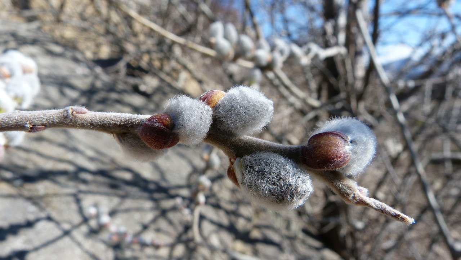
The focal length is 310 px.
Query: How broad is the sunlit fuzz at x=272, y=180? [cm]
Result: 0.9
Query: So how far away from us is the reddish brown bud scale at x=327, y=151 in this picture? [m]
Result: 0.052
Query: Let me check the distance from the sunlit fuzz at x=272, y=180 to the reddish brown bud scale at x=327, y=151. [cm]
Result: 1.0
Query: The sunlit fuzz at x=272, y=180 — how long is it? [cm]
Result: 1.4
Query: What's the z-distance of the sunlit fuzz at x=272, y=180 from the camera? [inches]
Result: 2.1
